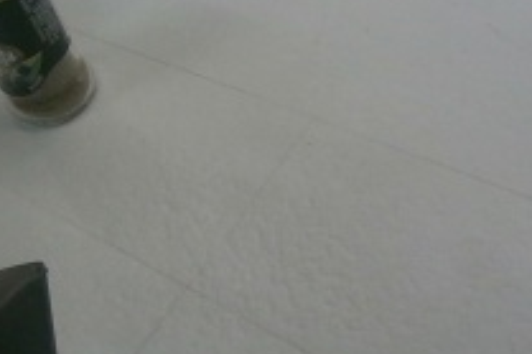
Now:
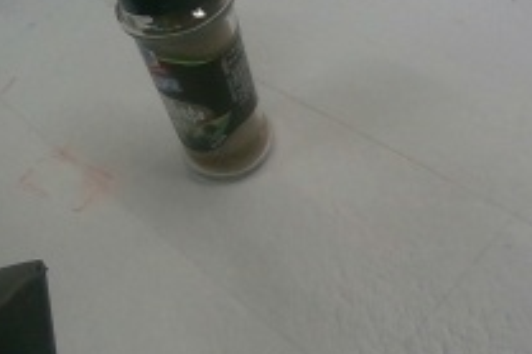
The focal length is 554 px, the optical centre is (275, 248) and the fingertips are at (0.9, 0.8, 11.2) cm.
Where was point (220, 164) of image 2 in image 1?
[44, 107]
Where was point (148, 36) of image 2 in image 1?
out of view
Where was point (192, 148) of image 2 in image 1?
[12, 95]
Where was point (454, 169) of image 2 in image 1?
[261, 87]
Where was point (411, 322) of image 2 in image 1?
[230, 217]
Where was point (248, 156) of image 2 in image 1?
[71, 97]
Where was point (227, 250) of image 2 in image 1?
[60, 185]
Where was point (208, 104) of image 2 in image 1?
[16, 44]
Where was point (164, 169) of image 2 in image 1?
out of view
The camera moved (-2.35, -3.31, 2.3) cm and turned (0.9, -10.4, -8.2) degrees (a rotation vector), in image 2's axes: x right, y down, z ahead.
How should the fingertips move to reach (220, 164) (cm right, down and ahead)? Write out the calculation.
In image 1: (44, 107)
Lens distortion: small
Without the rotation = (44, 107) rotated by (-0.9, 10.4, 8.2) degrees = (175, 101)
Shift in y = 101 - 164 = -63 px
Pixels from centre = 101 - 248 = -147 px
Depth = (focal length · move down - pixels from centre · move ahead) / shift = (554 · (-3.31) - (-147) · 2.3) / (-63) = (-1833.74 - (-338.1)) / (-63) = -1495.64 / (-63) = 23.7 cm
Right of the camera = (x - centre x) · depth / focal length = (220 - 275) · 23.7 / 554 = -2.4 cm
Down from the camera = (y - centre y) · depth / focal length = (164 - 248) · 23.7 / 554 = -3.6 cm
Offset = (right, down, depth) - fingertips = (-2.4, -3.6, 23.7) - (0.9, 0.8, 11.2) = (-3.3, -4.4, 12.5) cm
Between the fingers? no
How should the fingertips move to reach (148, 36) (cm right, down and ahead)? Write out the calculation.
In image 1: out of view, so can't triangulate
Depth ≈ 18.2 cm
Right of the camera = (x - centre x) · depth / focal length = (148 - 275) · 18.2 / 554 = -4.2 cm
Down from the camera = (y - centre y) · depth / focal length = (36 - 248) · 18.2 / 554 = -7.0 cm
Offset = (right, down, depth) - fingertips = (-4.2, -7.0, 18.2) - (0.9, 0.8, 11.2) = (-5.1, -7.8, 7.0) cm
Between the fingers? no
